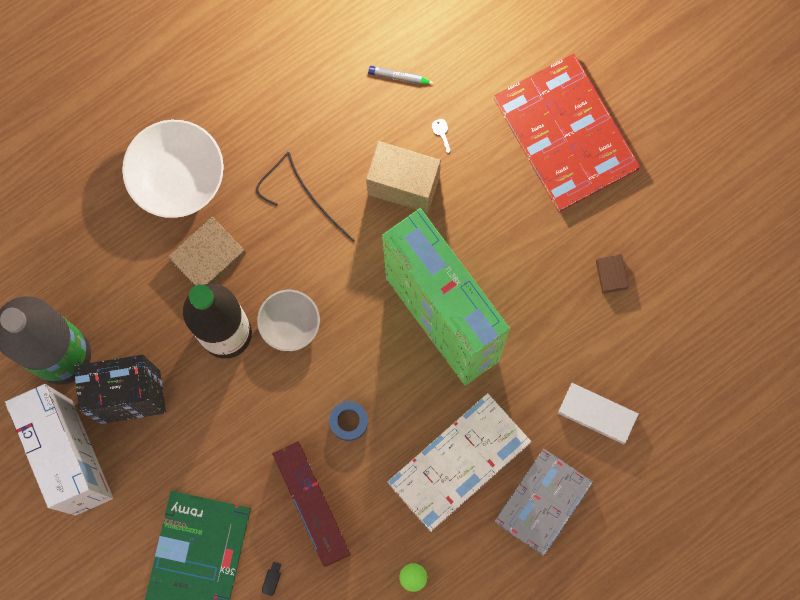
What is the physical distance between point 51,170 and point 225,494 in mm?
548

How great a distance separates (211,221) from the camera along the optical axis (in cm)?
252.4

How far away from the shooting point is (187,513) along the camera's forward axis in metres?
2.463

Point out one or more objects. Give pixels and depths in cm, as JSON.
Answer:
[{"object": "box", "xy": [311, 504], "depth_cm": 243.0}]

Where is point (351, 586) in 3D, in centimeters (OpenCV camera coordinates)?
(-6.9, 40.6, 245.3)

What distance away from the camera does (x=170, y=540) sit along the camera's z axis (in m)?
2.457

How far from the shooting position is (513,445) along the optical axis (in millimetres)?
2447

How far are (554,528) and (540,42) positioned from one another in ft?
2.375

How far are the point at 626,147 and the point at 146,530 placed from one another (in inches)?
35.06

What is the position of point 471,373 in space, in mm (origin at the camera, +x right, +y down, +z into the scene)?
(99, 102, 2399)

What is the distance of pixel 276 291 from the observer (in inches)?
99.59

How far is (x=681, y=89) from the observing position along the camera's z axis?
8.458 ft

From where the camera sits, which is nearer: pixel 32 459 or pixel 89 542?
pixel 32 459

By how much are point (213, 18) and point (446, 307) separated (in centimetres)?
67.5

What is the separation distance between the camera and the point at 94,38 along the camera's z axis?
2601 millimetres

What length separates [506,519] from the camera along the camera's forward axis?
2.444 m

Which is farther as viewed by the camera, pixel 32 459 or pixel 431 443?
pixel 431 443
